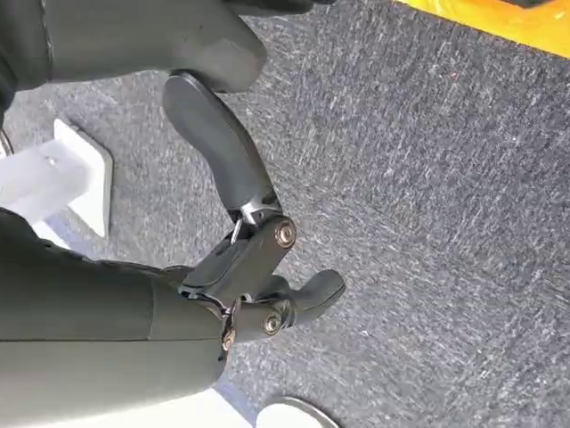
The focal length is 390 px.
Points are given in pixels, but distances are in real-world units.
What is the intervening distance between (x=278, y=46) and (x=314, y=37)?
0.262 ft

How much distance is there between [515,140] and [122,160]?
3.319 ft

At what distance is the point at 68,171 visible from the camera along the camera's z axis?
1.19m

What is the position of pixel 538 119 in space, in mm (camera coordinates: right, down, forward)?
(340, -126, 530)

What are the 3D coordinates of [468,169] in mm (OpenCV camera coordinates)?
(279, -68, 601)

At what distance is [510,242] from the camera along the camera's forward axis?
1.970 ft

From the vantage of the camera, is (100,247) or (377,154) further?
(100,247)

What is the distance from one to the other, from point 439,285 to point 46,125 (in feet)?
4.55

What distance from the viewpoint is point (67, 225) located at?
1.53m

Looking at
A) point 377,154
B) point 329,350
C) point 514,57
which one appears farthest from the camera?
point 329,350

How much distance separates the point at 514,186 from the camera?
572 millimetres

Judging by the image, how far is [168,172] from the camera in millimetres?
1040

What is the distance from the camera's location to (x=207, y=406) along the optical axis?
1.25m

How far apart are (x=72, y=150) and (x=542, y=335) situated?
1.34 meters

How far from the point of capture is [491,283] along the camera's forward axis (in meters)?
0.64

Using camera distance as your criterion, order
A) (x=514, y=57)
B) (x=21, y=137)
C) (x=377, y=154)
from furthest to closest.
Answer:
(x=21, y=137)
(x=377, y=154)
(x=514, y=57)

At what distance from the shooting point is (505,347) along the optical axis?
0.66 meters

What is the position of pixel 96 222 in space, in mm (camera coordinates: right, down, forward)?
(-666, 30, 1327)

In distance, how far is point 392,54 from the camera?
60.7 cm

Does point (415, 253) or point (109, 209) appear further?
point (109, 209)

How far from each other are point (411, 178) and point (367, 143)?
9.7 centimetres

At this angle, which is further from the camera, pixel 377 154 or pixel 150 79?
pixel 150 79

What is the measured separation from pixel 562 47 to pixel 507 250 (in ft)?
0.94
